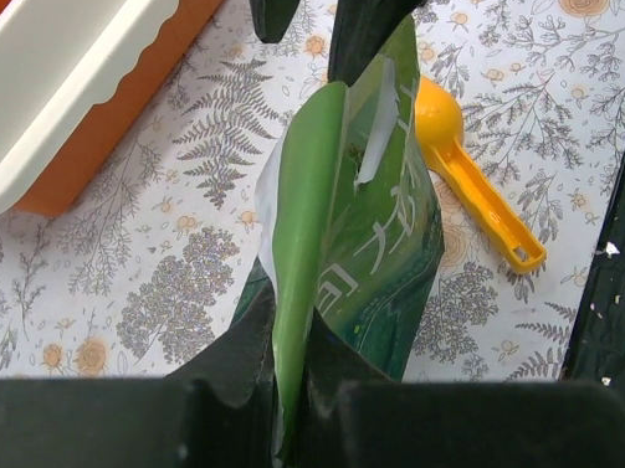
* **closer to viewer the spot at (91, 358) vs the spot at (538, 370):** the spot at (538, 370)
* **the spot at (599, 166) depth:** 15.4 inches
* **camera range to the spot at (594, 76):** 16.3 inches
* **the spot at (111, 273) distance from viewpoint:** 17.0 inches
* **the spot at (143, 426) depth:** 1.2 inches
